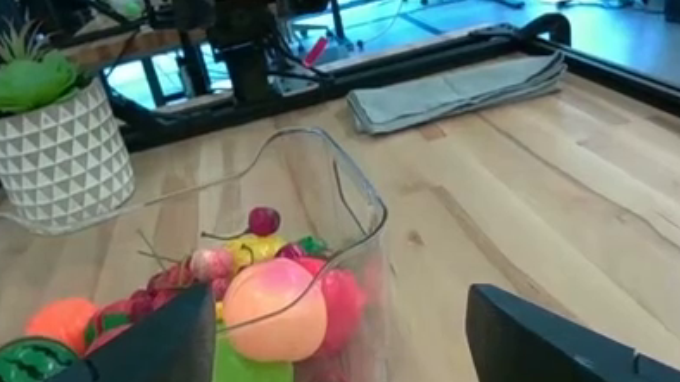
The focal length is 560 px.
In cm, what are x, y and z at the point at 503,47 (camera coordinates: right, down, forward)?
(22.1, -19.5, 79.5)

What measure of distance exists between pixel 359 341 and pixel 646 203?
0.859 feet

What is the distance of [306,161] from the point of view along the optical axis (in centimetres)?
59.9

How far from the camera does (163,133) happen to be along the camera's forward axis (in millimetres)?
744

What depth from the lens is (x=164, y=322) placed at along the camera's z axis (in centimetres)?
8.4

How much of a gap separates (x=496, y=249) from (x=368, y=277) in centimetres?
16.7

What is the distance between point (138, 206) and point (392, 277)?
310 mm

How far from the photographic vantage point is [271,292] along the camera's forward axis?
0.27 meters

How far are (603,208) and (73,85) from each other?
492 millimetres

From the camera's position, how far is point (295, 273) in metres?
0.28

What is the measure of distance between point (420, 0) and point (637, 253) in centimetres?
526.9

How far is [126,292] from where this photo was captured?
0.44m

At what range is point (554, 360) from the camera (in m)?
0.08

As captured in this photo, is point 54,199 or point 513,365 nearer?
point 513,365

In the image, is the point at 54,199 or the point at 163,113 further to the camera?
the point at 163,113

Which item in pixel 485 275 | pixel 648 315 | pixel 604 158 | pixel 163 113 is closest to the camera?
pixel 648 315

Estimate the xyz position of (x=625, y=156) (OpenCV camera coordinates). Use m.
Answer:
(0.238, -0.028, 0.489)

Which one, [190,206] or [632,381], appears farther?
[190,206]

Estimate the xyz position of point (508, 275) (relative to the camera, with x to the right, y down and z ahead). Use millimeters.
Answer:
(111, 56, 379)

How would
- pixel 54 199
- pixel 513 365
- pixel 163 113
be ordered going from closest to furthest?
1. pixel 513 365
2. pixel 54 199
3. pixel 163 113

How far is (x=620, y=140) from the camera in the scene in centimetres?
51.5

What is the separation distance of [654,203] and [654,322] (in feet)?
0.43

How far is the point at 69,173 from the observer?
538 mm
